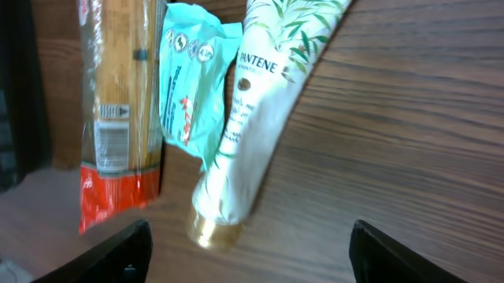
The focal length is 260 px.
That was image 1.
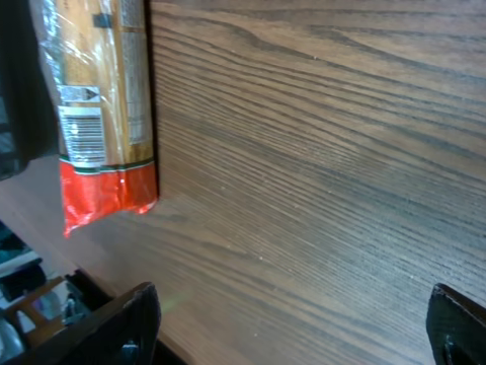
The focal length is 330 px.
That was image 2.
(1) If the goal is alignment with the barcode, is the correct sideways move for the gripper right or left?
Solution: Left.
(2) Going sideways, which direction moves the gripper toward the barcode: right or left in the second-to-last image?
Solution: Left.
